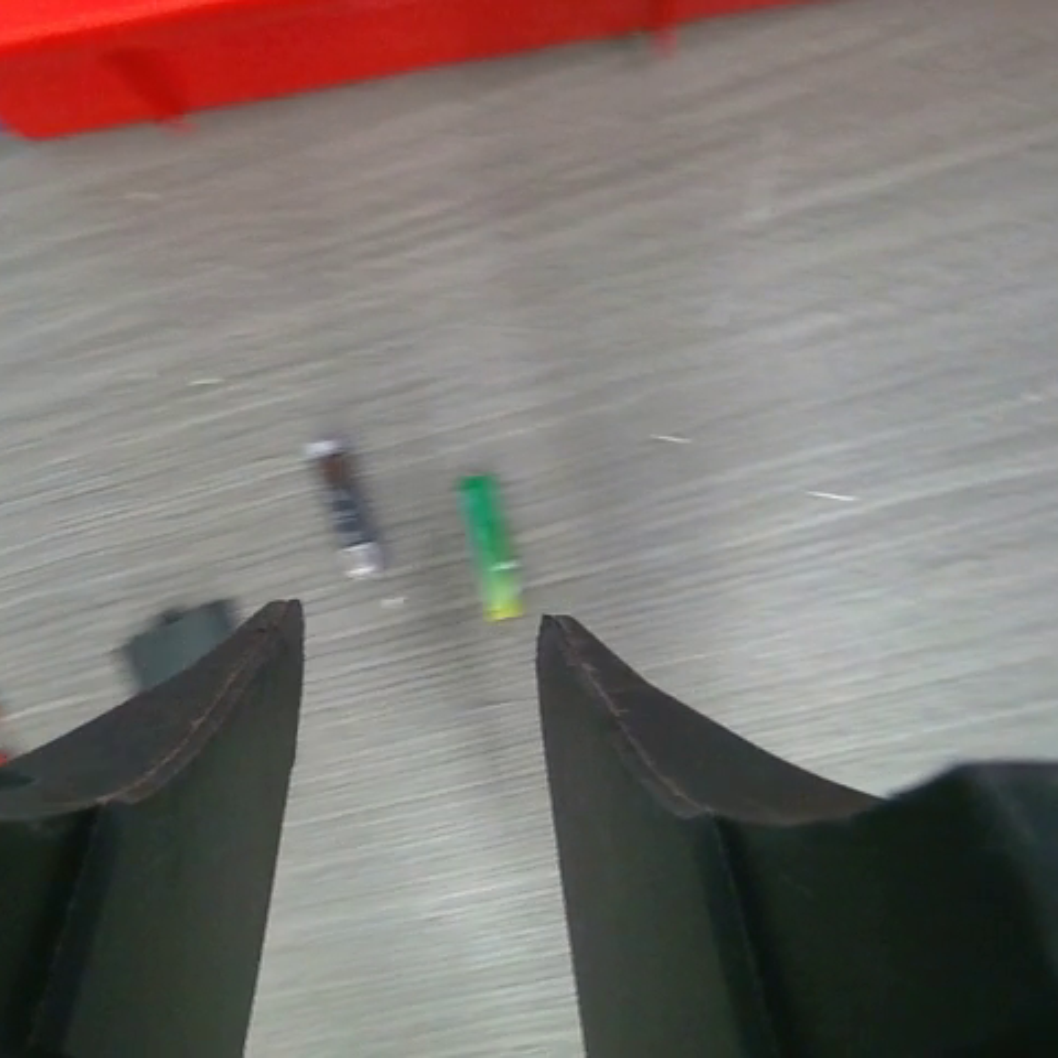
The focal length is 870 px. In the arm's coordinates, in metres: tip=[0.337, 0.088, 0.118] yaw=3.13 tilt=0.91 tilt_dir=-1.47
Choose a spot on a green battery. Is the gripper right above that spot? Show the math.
Green battery: pixel (497, 563)
Where the gripper would land: (477, 597)
Offset right in the picture ≈ 0.006 m
Offset up in the picture ≈ 0.010 m
Picture right, in the arm's axes = (cos(yaw), sin(yaw)) = (cos(3.13), sin(3.13)) = (-1.000, 0.012)
Picture up, in the arm's axes = (-sin(yaw), cos(yaw)) = (-0.012, -1.000)
Move = offset right × picture right + offset up × picture up = 0.006 × (-1.000, 0.012) + 0.010 × (-0.012, -1.000) = (-0.006, -0.010) m
New position = tip + move = (0.337, 0.088) + (-0.006, -0.010) = (0.331, 0.078) m
Distance to move = √((-0.006)² + (-0.010)²) = 0.012 m
Lined up (within 0.02 m)? 0.012 < 0.02, so yes
